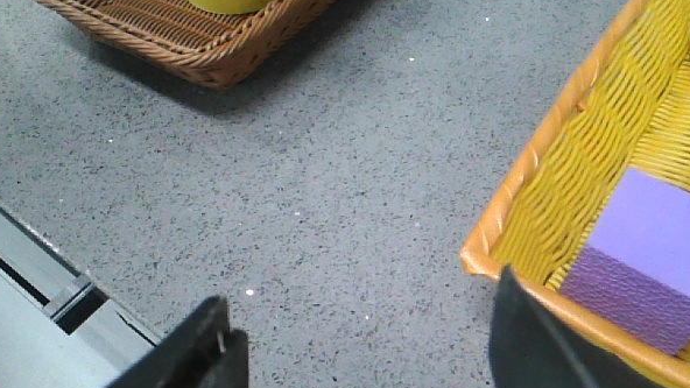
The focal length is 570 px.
<question>Figure out the distance from the fingertips to the purple sponge block at <650, 270>. In centimetres, please.</question>
<answer>19.3 cm.</answer>
